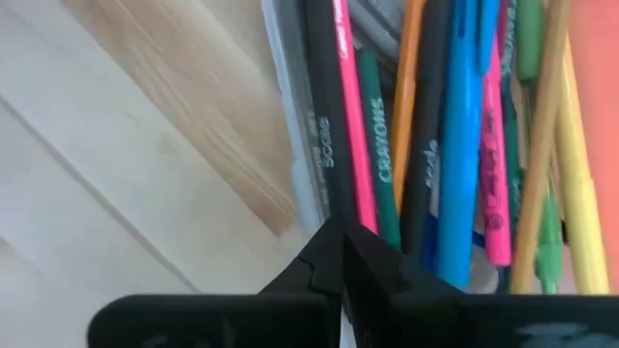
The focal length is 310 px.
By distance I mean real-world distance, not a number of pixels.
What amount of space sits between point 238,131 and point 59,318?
11.8 cm

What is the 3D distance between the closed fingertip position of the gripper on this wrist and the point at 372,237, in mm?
23

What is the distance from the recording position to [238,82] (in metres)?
0.137

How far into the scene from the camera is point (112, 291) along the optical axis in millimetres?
142

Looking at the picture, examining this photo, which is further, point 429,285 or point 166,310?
point 429,285

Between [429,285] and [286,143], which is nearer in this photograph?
[429,285]

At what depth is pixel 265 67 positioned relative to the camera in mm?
137

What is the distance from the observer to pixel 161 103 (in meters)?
0.135

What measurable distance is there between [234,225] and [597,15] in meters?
0.178

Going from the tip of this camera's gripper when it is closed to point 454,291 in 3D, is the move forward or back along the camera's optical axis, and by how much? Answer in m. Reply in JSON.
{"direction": "back", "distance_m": 0.050}

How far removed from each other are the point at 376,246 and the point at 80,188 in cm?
13.0

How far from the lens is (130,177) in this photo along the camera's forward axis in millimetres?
137

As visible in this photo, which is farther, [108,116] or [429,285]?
[108,116]

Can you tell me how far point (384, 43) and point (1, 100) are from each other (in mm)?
164

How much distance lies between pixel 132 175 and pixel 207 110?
0.043 meters

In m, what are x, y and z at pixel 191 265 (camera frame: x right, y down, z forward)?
(-0.055, 0.041, 0.144)

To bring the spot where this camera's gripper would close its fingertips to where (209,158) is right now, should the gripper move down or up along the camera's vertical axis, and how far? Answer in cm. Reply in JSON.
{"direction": "up", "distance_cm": 2.6}

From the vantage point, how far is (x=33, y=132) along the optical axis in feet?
0.431

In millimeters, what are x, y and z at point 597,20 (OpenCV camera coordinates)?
(119, -64, 130)

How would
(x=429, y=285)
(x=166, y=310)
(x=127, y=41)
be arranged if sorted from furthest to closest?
(x=127, y=41)
(x=429, y=285)
(x=166, y=310)

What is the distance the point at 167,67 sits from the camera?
13.3 cm

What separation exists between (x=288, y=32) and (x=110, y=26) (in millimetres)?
74

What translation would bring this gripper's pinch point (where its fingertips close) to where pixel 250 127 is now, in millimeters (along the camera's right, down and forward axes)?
(-37, -40, 30)

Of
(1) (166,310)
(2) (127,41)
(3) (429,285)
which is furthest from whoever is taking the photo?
(2) (127,41)

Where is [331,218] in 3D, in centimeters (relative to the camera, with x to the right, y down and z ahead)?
(0.7, 1.4, 10.4)

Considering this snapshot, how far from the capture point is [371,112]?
0.126m

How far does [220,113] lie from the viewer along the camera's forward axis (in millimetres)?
138
